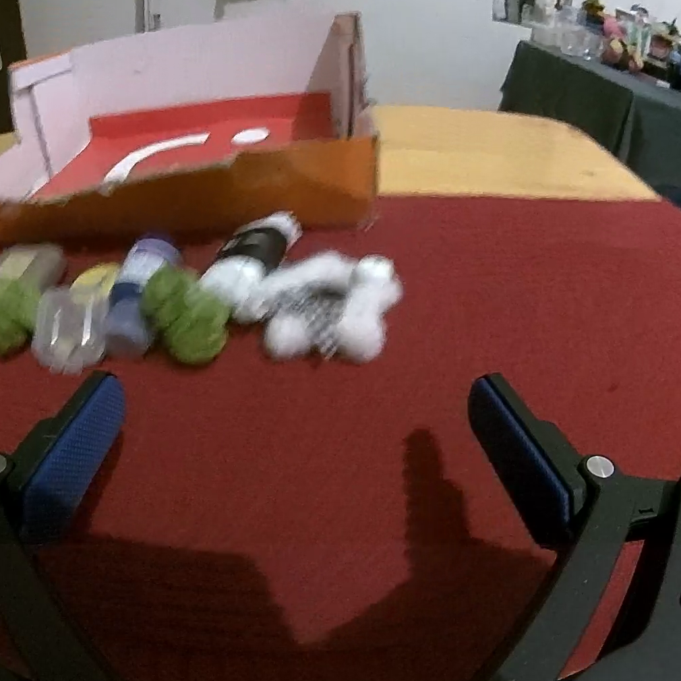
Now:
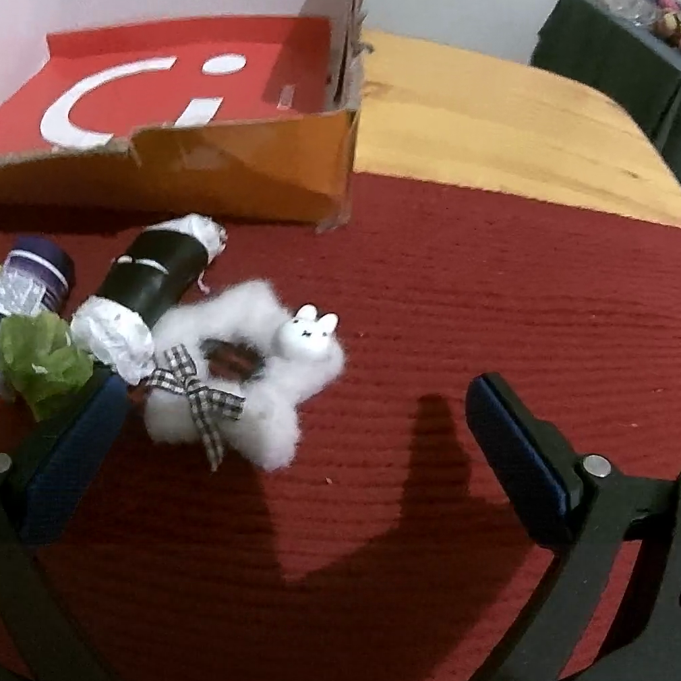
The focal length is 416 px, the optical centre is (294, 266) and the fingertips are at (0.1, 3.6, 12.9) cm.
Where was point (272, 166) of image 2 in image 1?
[323, 178]
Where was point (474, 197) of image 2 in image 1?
[468, 201]
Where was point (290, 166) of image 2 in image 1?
[336, 176]
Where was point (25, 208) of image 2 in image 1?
[116, 235]
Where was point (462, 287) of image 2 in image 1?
[475, 259]
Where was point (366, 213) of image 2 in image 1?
[389, 217]
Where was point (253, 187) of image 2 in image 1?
[309, 196]
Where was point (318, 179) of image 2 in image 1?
[356, 185]
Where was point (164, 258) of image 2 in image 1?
[262, 238]
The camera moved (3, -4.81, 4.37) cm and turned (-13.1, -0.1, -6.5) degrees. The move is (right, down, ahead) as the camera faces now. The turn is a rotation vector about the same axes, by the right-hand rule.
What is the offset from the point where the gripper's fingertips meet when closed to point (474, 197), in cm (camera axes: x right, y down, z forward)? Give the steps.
In image 1: (468, 201)
Lens distortion: large, but it mostly cancels out here
With the camera's turn undone = (468, 201) rotated by (13.1, 0.1, 6.5) degrees = (491, 120)
Parallax in y = 120 - 197 = -77 px
Pixels from centre = 120 - 266 = -146 px
Depth = (focal length * move down - pixels from centre * move ahead) / parallax = (416 * (-4.81) - (-146) * 4.37) / (-77) = (-2000.96 - (-638.02)) / (-77) = -1362.94 / (-77) = 17.7 cm
Right of the camera ~ 8.3 cm
Down from the camera ~ -3.2 cm
Offset = (right, down, depth) - fingertips = (8.3, -3.2, 17.7) - (0.1, 3.6, 12.9) = (8.2, -6.8, 4.8) cm
Between the fingers? no
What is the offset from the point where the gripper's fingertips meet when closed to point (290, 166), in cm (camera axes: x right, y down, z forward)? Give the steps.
In image 1: (336, 176)
Lens distortion: small
With the camera's turn undone = (336, 176) rotated by (13.1, 0.1, 6.5) degrees = (357, 76)
Parallax in y = 76 - 166 = -90 px
Pixels from centre = 76 - 266 = -190 px
Depth = (focal length * move down - pixels from centre * move ahead) / parallax = (416 * (-4.81) - (-190) * 4.37) / (-90) = (-2000.96 - (-830.3)) / (-90) = -1170.66 / (-90) = 13.0 cm
Right of the camera = (x - centre x) * depth / focal length = (290 - 294) * 13.0 / 416 = -0.1 cm
Down from the camera = (y - centre y) * depth / focal length = (166 - 266) * 13.0 / 416 = -3.1 cm
Offset = (right, down, depth) - fingertips = (-0.1, -3.1, 13.0) - (0.1, 3.6, 12.9) = (-0.2, -6.7, 0.1) cm
Between the fingers? no
